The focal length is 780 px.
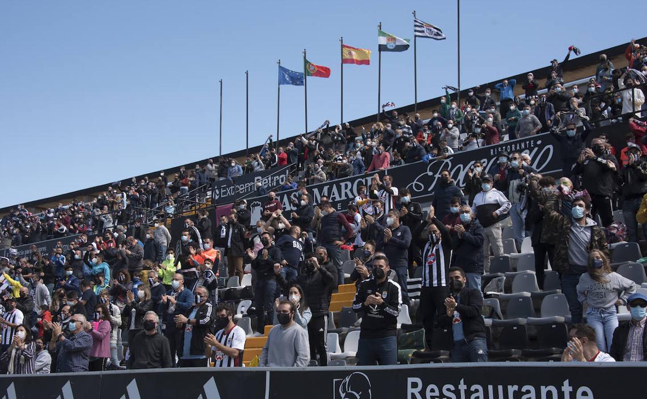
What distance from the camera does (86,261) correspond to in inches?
777

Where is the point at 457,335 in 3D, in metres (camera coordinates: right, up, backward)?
(1.37, -1.39, -7.99)

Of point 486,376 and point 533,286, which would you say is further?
point 533,286

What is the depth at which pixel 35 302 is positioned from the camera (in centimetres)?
1830

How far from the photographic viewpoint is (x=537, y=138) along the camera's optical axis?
15379 mm

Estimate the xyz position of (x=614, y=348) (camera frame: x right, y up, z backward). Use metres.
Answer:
(2.61, -1.34, -7.01)

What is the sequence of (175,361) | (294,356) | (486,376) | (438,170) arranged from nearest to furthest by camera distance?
(486,376) → (294,356) → (175,361) → (438,170)

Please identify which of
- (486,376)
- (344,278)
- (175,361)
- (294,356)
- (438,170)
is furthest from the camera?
(438,170)

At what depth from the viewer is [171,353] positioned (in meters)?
11.2

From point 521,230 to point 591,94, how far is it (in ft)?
14.5

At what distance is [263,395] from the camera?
686 centimetres

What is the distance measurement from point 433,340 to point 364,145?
13.6 metres

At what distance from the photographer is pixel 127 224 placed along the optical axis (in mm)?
27781

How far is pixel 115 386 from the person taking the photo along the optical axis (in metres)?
8.10

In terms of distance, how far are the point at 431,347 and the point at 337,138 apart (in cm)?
1603

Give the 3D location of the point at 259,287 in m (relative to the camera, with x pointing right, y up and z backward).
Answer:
(-1.03, -1.42, -12.72)

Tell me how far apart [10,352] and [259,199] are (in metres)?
9.91

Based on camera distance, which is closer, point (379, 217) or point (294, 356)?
point (294, 356)

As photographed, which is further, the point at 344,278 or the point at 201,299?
the point at 344,278

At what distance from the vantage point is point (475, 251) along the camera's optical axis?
1002cm

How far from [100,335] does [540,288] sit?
637 centimetres

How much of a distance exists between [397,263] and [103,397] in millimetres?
4671

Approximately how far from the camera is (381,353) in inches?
319
